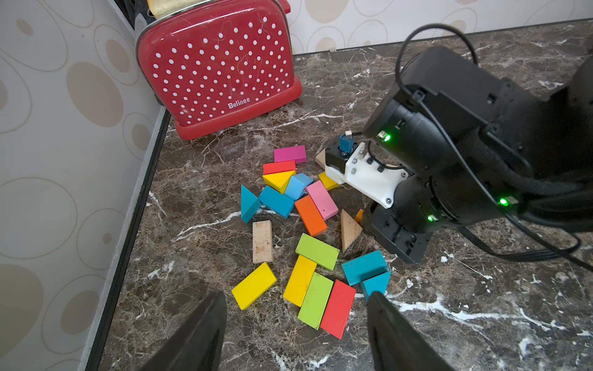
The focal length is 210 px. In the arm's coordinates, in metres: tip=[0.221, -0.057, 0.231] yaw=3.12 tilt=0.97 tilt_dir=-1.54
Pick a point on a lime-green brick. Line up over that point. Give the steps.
Lime-green brick: at (311, 311)
Spot straight below the gripper: (307, 304)
Offset right in the picture: about 0.006 m
Offset up in the picture: about -0.007 m
Picture right, in the arm's axes = (cos(yaw), sin(yaw)) = (cos(3.12), sin(3.12)) = (-1.000, 0.022)
Picture up, in the arm's axes = (-sin(yaw), cos(yaw)) = (-0.022, -1.000)
Move = offset right * picture right + offset up * picture up = 0.006 * (-1.000, 0.022) + (-0.007) * (-0.022, -1.000) = (-0.006, 0.007) m
Goal = tip + move = (0.221, -0.057) + (-0.006, 0.007) = (0.215, -0.050) m
Distance to move = sqrt((-0.006)^2 + 0.007^2) = 0.009 m
Lined up before moving (within 0.02 m)? 0.009 < 0.02, so yes
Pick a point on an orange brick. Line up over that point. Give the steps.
Orange brick: at (311, 218)
Spot straight below the gripper: (307, 304)
Offset right in the picture: about 0.012 m
Offset up in the picture: about 0.114 m
Picture right, in the arm's axes = (cos(yaw), sin(yaw)) = (cos(3.12), sin(3.12)) = (-1.000, 0.022)
Picture up, in the arm's axes = (-sin(yaw), cos(yaw)) = (-0.022, -1.000)
Move = offset right * picture right + offset up * picture up = 0.012 * (-1.000, 0.022) + 0.114 * (-0.022, -1.000) = (-0.015, -0.114) m
Goal = tip + move = (0.221, -0.057) + (-0.015, -0.114) = (0.206, -0.171) m
Distance to move = sqrt((-0.015)^2 + (-0.114)^2) = 0.115 m
Lined up before moving (within 0.02 m)? 0.115 >= 0.02, so no
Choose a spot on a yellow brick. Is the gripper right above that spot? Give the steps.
Yellow brick: at (260, 280)
Spot straight below the gripper: (307, 304)
Offset right in the picture: about -0.067 m
Offset up in the picture: about 0.030 m
Picture right, in the arm's axes = (cos(yaw), sin(yaw)) = (cos(3.12), sin(3.12)) = (-1.000, 0.022)
Picture up, in the arm's axes = (-sin(yaw), cos(yaw)) = (-0.022, -1.000)
Move = offset right * picture right + offset up * picture up = -0.067 * (-1.000, 0.022) + 0.030 * (-0.022, -1.000) = (0.066, -0.031) m
Goal = tip + move = (0.221, -0.057) + (0.066, -0.031) = (0.287, -0.088) m
Distance to move = sqrt(0.066^2 + (-0.031)^2) = 0.073 m
Lined up (within 0.02 m)? 0.073 >= 0.02, so no
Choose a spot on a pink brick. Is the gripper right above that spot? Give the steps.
Pink brick: at (324, 202)
Spot straight below the gripper: (307, 304)
Offset right in the picture: about 0.033 m
Offset up in the picture: about 0.138 m
Picture right, in the arm's axes = (cos(yaw), sin(yaw)) = (cos(3.12), sin(3.12)) = (-1.000, 0.022)
Picture up, in the arm's axes = (-sin(yaw), cos(yaw)) = (-0.022, -1.000)
Move = offset right * picture right + offset up * picture up = 0.033 * (-1.000, 0.022) + 0.138 * (-0.022, -1.000) = (-0.036, -0.137) m
Goal = tip + move = (0.221, -0.057) + (-0.036, -0.137) = (0.185, -0.194) m
Distance to move = sqrt((-0.036)^2 + (-0.137)^2) = 0.142 m
Lined up (within 0.02 m)? 0.142 >= 0.02, so no
